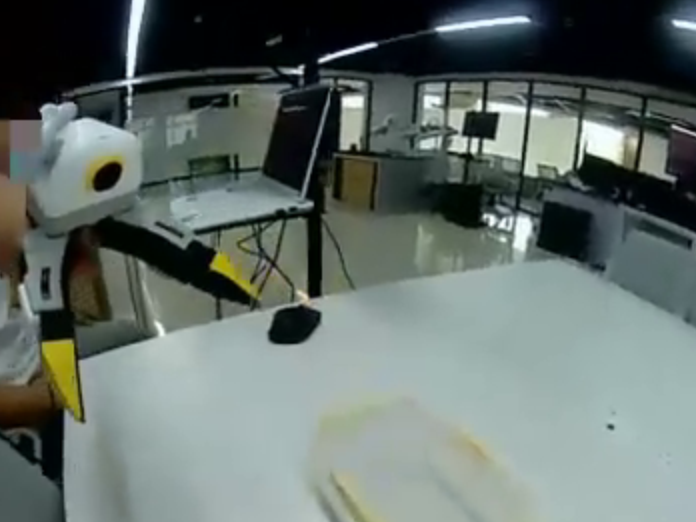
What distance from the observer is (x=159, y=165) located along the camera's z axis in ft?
17.467

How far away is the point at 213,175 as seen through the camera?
548.4 cm

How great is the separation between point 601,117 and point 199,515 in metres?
5.821

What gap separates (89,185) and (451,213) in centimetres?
496.3

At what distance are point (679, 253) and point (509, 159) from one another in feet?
15.740

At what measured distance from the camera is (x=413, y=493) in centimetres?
32.9

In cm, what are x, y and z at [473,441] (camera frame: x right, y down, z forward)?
(13.2, 18.4, 39.6)

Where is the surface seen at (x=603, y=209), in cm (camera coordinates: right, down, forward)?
(242.2, -65.3, 355.9)

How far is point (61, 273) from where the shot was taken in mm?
228

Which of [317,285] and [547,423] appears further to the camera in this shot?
[317,285]

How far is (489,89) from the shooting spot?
17.953 feet

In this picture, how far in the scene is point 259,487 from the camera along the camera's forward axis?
332 mm

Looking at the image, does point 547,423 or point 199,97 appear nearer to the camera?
point 547,423

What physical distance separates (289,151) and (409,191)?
4.310m

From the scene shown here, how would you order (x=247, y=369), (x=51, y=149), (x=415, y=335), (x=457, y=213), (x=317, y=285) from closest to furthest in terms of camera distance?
(x=51, y=149) < (x=247, y=369) < (x=415, y=335) < (x=317, y=285) < (x=457, y=213)

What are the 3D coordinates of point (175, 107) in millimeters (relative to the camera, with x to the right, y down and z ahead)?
(-2368, -2298, 5330)

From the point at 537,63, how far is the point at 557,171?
5.153 feet

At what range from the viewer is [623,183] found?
12.274 feet

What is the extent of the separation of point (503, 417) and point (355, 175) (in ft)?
15.963

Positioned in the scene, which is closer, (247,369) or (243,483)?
(243,483)

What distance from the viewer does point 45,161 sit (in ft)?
0.704

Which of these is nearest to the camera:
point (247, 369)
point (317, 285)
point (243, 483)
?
point (243, 483)

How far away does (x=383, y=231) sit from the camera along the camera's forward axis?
13.940ft
